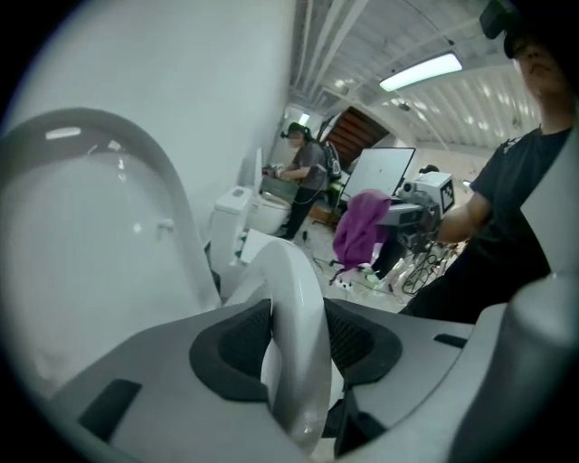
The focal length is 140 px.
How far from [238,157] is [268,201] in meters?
0.633

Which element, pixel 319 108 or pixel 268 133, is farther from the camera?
pixel 319 108

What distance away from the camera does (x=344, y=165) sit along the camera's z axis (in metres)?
4.059

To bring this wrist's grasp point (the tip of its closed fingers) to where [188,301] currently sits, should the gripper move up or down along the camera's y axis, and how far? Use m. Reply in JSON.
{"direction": "down", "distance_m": 0.150}

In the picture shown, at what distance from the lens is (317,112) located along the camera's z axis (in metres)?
3.476

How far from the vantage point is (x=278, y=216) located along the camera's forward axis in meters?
1.806

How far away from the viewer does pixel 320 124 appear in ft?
12.767

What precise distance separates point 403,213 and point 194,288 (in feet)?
1.795

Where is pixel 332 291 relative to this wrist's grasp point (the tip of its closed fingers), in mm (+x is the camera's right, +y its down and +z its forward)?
(407, 597, 1283)

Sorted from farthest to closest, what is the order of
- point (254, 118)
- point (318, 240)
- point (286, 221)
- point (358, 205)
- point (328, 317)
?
point (318, 240) → point (286, 221) → point (254, 118) → point (358, 205) → point (328, 317)

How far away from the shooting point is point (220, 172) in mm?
1029

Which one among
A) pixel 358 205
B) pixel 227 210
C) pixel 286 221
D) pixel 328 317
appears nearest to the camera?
pixel 328 317

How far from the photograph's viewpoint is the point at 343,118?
2.929 m

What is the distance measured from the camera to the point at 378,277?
1801mm

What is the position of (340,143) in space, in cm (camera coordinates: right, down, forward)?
(140.8, -269.8, 362.7)

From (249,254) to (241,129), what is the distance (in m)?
1.184

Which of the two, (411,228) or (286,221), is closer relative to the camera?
(411,228)

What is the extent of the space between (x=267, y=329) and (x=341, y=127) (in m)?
4.580

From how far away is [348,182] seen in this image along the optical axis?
2.530 meters

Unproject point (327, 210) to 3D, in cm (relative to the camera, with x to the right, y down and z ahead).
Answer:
(81.5, -52.5, 323.5)

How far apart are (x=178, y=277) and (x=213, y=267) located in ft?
1.726

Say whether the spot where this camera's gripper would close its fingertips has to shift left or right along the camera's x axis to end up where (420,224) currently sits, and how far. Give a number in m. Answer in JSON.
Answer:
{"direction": "right", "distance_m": 0.225}

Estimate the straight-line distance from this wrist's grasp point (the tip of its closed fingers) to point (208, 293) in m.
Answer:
0.432

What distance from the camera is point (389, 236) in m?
0.241

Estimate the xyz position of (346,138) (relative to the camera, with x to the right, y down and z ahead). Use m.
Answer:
(1.548, -2.792, 3.498)

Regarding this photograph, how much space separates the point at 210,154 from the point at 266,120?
163.0 centimetres

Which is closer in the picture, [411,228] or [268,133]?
[411,228]
